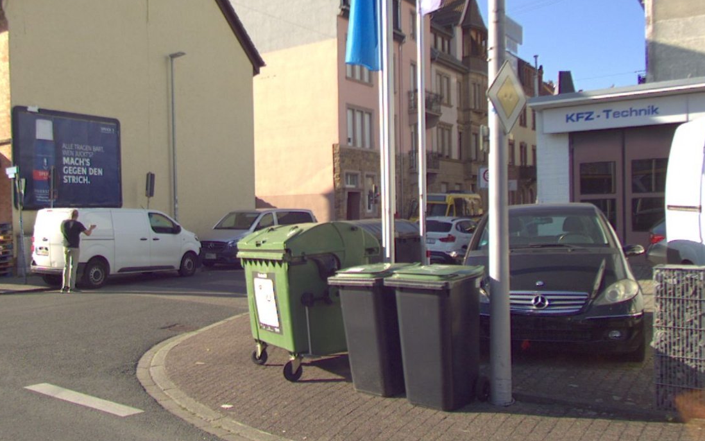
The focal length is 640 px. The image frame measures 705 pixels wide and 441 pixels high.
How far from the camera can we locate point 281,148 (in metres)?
33.7

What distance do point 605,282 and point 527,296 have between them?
74cm

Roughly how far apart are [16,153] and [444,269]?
605 inches

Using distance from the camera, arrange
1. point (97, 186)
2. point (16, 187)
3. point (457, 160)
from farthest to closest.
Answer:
point (457, 160) > point (97, 186) > point (16, 187)

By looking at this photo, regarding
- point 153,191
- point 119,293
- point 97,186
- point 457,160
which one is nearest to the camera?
point 119,293

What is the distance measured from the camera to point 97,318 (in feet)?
33.8

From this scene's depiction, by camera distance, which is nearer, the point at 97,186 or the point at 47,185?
the point at 47,185

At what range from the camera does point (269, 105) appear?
34015mm

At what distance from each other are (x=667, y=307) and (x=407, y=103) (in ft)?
113

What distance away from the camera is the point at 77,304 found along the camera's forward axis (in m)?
11.7

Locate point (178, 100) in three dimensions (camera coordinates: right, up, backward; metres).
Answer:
(-6.26, 4.21, -22.41)

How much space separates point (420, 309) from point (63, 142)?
52.7 feet

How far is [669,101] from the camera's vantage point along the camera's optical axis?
15650 millimetres

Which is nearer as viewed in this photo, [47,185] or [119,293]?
[119,293]

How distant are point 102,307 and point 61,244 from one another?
3154mm

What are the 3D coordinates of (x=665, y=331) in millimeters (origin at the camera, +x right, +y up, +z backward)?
(2137, -752, -4862)

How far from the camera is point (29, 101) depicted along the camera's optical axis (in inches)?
669

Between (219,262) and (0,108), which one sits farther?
(219,262)

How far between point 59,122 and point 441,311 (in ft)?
53.4

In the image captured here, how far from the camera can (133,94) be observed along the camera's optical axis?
2047cm

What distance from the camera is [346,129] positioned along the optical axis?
3303cm

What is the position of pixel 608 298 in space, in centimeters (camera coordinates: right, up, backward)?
(232, -70, -638)

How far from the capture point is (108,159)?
19.4 metres
